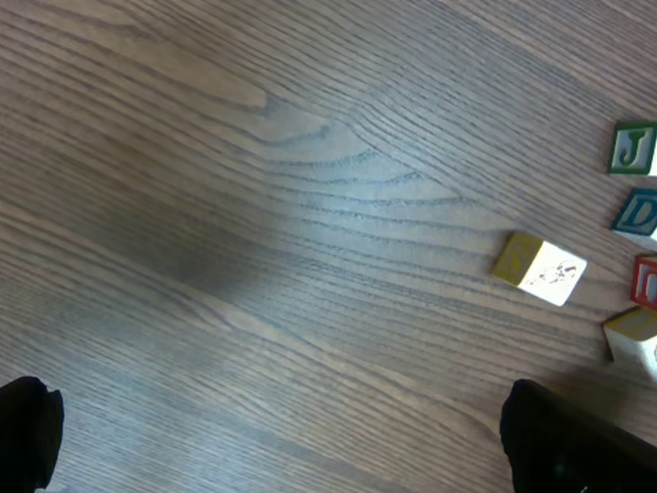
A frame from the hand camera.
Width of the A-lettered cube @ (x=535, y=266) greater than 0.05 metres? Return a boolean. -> false
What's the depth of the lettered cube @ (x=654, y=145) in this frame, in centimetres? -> Somewhere near 24.1 centimetres.
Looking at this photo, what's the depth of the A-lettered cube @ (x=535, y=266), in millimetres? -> That's 250 millimetres.
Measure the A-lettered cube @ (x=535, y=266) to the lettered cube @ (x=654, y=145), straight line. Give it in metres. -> It's about 0.090 metres.
